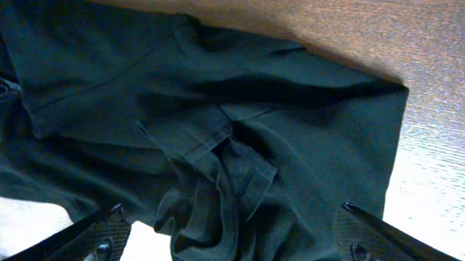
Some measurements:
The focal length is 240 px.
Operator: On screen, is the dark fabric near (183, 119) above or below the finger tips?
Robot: above
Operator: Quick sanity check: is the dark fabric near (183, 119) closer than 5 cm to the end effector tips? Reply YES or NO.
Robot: NO
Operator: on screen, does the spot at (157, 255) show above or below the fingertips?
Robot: below
